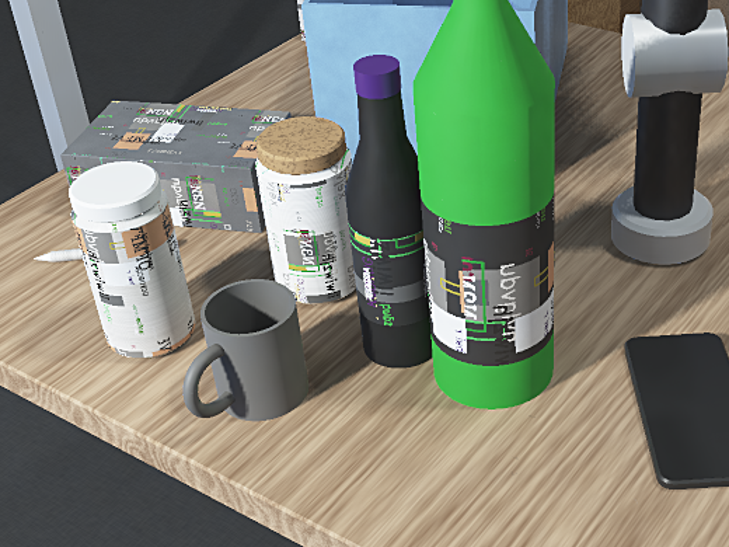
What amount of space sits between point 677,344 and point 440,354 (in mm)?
179

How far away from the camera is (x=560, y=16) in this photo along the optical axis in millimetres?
1172

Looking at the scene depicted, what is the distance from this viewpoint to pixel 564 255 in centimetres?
95.6

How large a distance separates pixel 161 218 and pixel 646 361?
363 mm

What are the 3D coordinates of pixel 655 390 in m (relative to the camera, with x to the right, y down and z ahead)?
(0.204, 0.082, 0.800)

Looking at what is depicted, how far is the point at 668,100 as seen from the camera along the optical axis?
861 millimetres

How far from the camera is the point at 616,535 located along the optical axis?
70.9 centimetres

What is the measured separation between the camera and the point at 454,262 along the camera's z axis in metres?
0.75

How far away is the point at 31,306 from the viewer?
967mm

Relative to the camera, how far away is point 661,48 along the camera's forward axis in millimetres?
834

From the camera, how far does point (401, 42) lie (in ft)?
3.27

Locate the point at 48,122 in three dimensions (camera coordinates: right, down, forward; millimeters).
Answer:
(-598, -286, 2257)

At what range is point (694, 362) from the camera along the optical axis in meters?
0.82

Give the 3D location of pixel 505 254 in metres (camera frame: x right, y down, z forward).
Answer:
(0.090, -0.012, 0.736)
